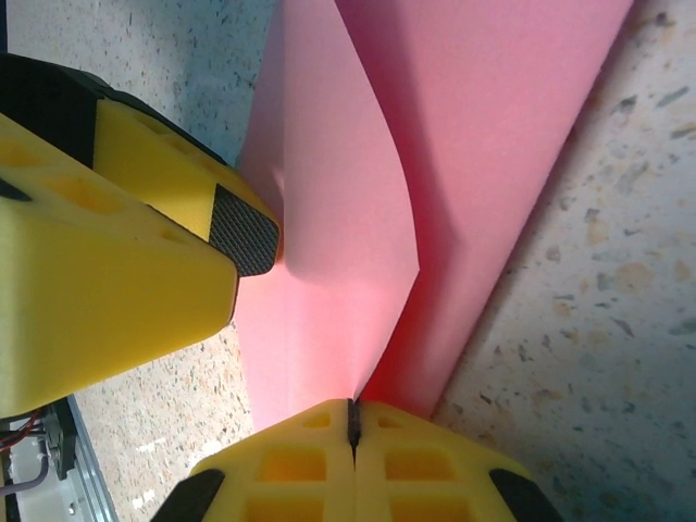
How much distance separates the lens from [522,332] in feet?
0.245

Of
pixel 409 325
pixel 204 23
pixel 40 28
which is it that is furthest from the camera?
pixel 40 28

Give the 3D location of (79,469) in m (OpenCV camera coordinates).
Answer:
(-0.233, 0.176, 0.364)

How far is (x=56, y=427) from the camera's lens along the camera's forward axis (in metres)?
0.378

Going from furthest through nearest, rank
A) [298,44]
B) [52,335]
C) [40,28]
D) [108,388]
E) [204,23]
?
1. [40,28]
2. [108,388]
3. [204,23]
4. [298,44]
5. [52,335]

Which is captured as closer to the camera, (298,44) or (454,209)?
(454,209)

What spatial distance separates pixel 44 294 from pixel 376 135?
0.066 m

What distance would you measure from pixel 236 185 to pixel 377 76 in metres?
0.055

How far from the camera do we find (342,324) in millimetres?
102

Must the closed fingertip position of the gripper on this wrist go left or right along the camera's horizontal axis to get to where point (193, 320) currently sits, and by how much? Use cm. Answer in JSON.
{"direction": "left", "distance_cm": 3.1}

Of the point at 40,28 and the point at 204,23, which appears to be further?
the point at 40,28

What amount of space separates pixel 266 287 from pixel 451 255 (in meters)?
0.066

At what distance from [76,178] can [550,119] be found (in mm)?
79

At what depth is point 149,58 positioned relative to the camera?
0.606ft

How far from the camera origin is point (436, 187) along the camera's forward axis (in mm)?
82

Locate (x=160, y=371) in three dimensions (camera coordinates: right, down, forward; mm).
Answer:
(-91, 51, 204)

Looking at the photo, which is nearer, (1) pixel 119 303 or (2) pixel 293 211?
(1) pixel 119 303

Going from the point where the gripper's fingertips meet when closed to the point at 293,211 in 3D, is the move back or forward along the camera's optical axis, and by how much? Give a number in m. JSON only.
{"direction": "forward", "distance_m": 0.022}

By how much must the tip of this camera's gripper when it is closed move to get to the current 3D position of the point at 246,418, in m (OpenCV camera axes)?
(-0.037, 0.019, 0.055)

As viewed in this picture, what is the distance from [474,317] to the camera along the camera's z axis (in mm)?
80

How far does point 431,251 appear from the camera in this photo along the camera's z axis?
8.4cm

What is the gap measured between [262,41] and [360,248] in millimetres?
73

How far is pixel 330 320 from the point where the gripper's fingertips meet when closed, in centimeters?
2.5

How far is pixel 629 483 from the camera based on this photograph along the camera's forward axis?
0.211 feet

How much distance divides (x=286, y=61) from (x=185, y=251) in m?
0.066

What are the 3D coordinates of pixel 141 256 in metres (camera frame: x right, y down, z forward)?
(-0.034, -0.002, 0.069)

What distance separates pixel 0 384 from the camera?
0.206ft
